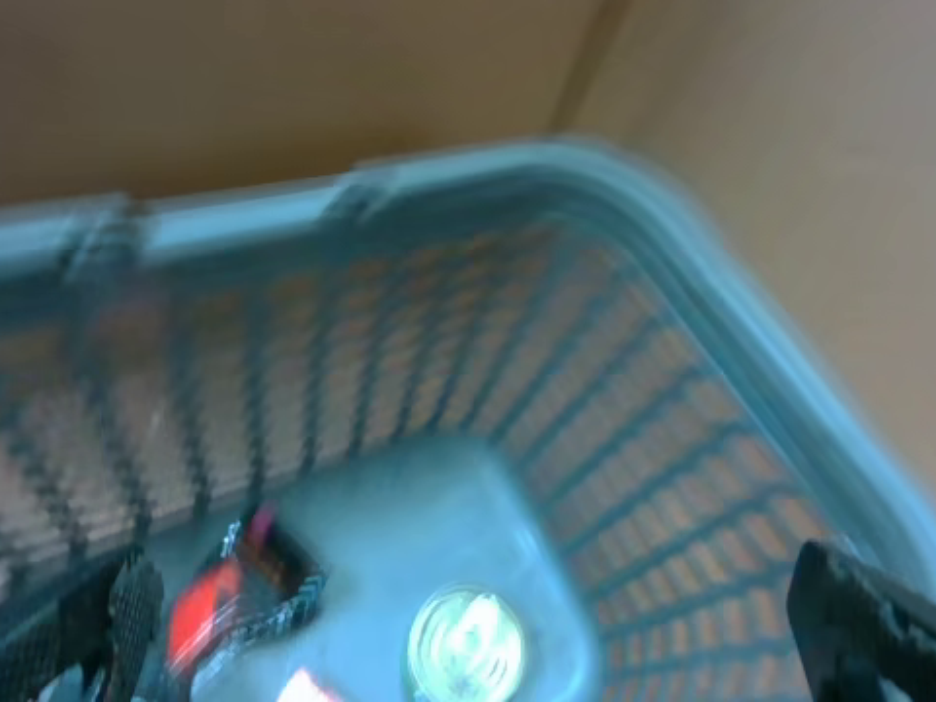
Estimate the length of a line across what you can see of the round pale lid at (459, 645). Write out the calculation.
Physical span ≈ 8.1 cm
Edge pixels: (408, 645), (525, 645)
Span in the image = 525 - 408 = 117 px
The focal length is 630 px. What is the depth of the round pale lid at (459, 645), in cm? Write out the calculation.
Depth = focal length · physical span / span in the image = 630 · 8.1 / 117 = 43.6 cm
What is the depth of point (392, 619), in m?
0.428
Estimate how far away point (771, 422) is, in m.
0.312
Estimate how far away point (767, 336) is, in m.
0.314
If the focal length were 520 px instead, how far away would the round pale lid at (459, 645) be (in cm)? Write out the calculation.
Depth = focal length · physical span / span in the image = 520 · 8.1 / 117 = 36.0 cm
